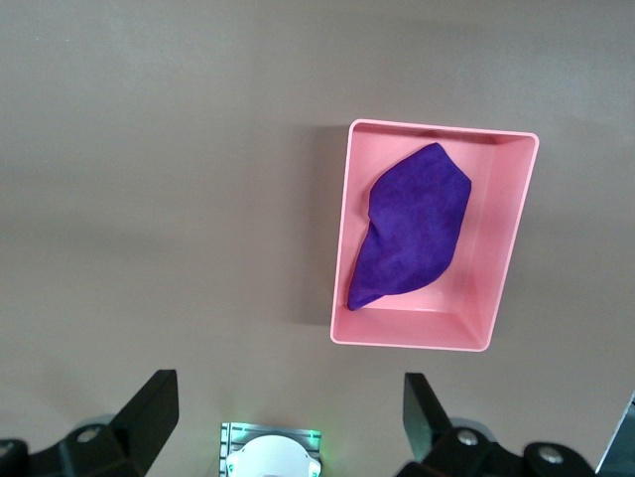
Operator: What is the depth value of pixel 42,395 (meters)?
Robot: 0.723 m.
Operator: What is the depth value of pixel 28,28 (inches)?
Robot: 20.8 in.
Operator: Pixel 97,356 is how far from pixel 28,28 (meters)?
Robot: 0.532 m.
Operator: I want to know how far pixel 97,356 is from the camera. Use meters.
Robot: 0.696 m.
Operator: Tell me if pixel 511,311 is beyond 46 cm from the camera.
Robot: Yes.
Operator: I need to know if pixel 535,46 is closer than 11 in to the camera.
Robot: No.
